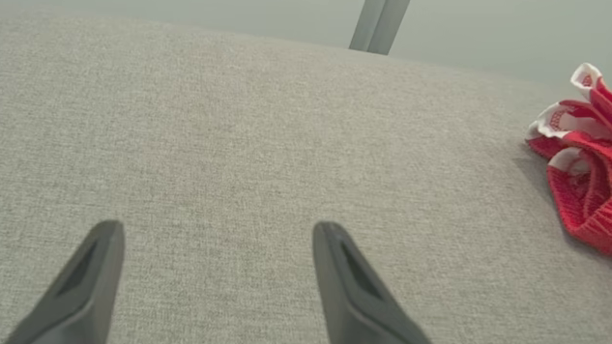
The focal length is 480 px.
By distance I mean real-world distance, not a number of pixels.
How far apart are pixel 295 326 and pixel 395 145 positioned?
0.522ft

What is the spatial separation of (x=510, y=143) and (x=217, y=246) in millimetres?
240

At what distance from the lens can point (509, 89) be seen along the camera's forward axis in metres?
0.454

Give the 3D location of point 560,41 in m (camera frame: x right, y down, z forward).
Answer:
(0.402, -0.208, 0.870)

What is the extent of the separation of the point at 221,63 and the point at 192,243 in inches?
7.22

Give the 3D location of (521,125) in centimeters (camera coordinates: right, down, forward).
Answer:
(15.6, -3.3, 39.0)

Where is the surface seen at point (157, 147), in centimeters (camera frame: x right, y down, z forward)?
(-7.8, -1.3, 24.6)

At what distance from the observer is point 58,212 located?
19.2 cm

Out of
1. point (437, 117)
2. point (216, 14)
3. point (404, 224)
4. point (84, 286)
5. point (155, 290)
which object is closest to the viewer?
point (84, 286)

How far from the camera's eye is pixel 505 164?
1.085ft

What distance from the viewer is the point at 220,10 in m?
0.717

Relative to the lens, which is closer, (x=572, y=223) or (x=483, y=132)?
(x=572, y=223)

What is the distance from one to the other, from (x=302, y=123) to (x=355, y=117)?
0.042 meters

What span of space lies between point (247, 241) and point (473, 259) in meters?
0.111

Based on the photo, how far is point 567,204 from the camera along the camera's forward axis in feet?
0.983

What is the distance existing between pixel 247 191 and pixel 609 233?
18.4 centimetres

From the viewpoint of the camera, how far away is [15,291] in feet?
0.513

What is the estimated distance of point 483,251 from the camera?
0.830 feet

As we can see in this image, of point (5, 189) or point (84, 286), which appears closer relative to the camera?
point (84, 286)

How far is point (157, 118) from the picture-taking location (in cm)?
26.6

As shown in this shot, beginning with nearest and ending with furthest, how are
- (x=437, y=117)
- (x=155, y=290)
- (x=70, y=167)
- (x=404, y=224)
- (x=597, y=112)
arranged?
(x=155, y=290) < (x=70, y=167) < (x=404, y=224) < (x=597, y=112) < (x=437, y=117)

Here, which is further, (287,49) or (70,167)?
(287,49)

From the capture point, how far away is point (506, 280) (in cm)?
24.1
